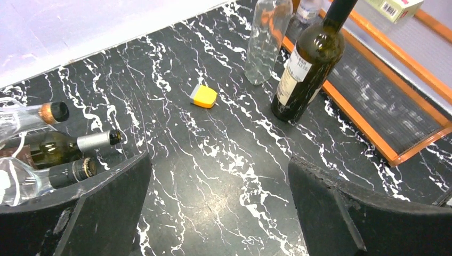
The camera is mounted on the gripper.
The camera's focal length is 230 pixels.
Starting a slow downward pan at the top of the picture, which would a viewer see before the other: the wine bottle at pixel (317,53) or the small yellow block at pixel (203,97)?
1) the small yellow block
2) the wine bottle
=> 2) the wine bottle
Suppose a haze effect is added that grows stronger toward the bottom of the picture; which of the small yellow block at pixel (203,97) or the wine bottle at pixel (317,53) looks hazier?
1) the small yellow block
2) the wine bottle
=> 1) the small yellow block
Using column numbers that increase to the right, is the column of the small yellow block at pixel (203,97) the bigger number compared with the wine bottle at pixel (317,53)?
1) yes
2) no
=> 2) no
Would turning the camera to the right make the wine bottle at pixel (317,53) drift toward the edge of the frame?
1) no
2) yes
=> 1) no
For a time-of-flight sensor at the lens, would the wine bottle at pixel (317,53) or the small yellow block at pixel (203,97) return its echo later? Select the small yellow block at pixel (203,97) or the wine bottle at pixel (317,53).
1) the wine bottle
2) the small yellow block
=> 2) the small yellow block
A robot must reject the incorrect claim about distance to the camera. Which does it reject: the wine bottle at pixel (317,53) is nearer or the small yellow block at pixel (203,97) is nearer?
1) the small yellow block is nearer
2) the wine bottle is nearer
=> 1) the small yellow block is nearer
